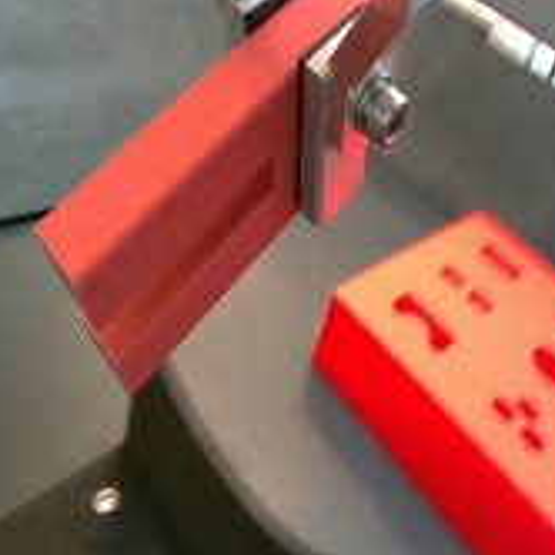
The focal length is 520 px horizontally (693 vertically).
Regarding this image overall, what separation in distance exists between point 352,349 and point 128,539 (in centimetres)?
16.5

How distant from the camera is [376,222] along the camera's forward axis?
0.535m

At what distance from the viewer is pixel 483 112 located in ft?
1.802

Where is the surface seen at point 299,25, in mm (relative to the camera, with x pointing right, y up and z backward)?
(5, 44, -119)

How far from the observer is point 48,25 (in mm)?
398

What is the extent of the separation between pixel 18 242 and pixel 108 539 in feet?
0.621

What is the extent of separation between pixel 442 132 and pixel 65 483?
1.552 ft

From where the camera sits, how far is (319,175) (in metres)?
0.127

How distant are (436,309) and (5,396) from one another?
276 mm

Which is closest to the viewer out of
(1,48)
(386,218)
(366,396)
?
(366,396)

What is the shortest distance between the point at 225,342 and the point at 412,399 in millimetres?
127

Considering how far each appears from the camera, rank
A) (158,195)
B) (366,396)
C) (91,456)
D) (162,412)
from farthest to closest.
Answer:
(366,396) → (91,456) → (162,412) → (158,195)

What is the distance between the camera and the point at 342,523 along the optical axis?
0.972 ft

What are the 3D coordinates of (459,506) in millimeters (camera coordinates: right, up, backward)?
(108, -102, -310)

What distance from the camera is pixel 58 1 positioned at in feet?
1.331

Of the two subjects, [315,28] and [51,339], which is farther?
[51,339]

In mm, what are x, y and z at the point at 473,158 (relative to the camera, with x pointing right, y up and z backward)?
(210, 96, -558)

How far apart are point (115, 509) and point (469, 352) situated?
0.232m

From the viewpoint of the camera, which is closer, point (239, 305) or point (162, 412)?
point (162, 412)

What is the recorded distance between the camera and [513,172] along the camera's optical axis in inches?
21.07

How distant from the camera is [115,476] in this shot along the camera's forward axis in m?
0.263

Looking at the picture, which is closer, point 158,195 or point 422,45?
point 158,195

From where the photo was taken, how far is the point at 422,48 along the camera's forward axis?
584 mm
